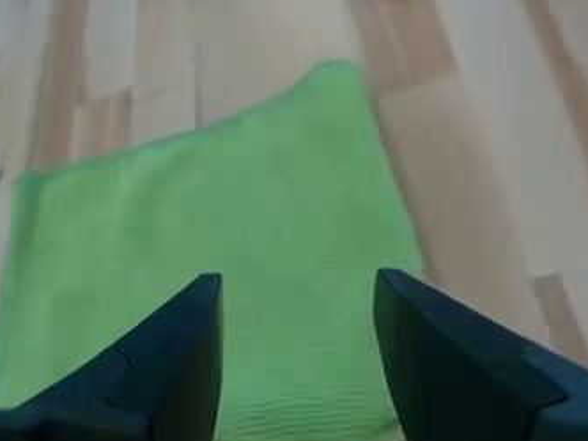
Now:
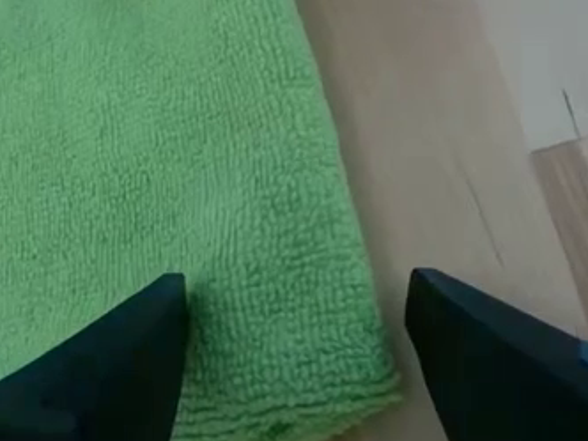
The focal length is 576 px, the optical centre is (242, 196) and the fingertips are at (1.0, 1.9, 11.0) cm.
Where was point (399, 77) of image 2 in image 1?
[456, 231]
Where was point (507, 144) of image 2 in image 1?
[517, 274]
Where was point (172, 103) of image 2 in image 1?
[322, 243]
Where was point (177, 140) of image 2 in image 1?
[326, 266]
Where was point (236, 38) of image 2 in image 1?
[362, 206]
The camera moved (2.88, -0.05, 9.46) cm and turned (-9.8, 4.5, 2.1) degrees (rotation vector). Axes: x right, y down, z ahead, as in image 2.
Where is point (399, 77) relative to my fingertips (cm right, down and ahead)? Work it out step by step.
In image 1: (456, 231)
Lens distortion: small
With the camera's turn undone = (456, 231) rotated by (9.8, -4.5, -2.1) degrees = (406, 126)
Disparity in y = 126 − 77 = 49 px
Pixels from centre = 126 − 196 = -70 px
Depth = (focal length × move down − pixels from centre × move ahead) ÷ disparity = (576 × (-0.05) − (-70) × 9.46) ÷ 49 = (-28.8 − (-662.2)) ÷ 49 = 633.4 ÷ 49 = 12.9 cm
Right of the camera = (x − centre x) × depth ÷ focal length = (399 − 242) × 12.9 ÷ 576 = 3.5 cm
Down from the camera = (y − centre y) × depth ÷ focal length = (77 − 196) × 12.9 ÷ 576 = -2.7 cm
From the fingertips = (right, down, depth) − fingertips = (3.5, -2.7, 12.9) − (1.0, 1.9, 11.0) = (2.5, -4.6, 1.9) cm
Is that point where the fingertips would close? no
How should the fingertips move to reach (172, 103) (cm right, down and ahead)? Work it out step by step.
In image 1: (322, 243)
Lens distortion: small
With the camera's turn undone = (322, 243) rotated by (9.8, -4.5, -2.1) degrees = (276, 142)
Disparity in x = 276 − 172 = 104 px
Pixels from centre = 276 − 242 = 34 px
Depth = (focal length × move right − pixels from centre × move ahead) ÷ disparity = (576 × 2.88 − 34 × 9.46) ÷ 104 = (1658.88 − 321.64) ÷ 104 = 1337.24 ÷ 104 = 12.9 cm
Right of the camera = (x − centre x) × depth ÷ focal length = (172 − 242) × 12.9 ÷ 576 = -1.6 cm
Down from the camera = (y − centre y) × depth ÷ focal length = (103 − 196) × 12.9 ÷ 576 = -2.1 cm
From the fingertips = (right, down, depth) − fingertips = (-1.6, -2.1, 12.9) − (1.0, 1.9, 11.0) = (-2.6, -4.0, 1.9) cm
Is that point where the fingertips would close? no
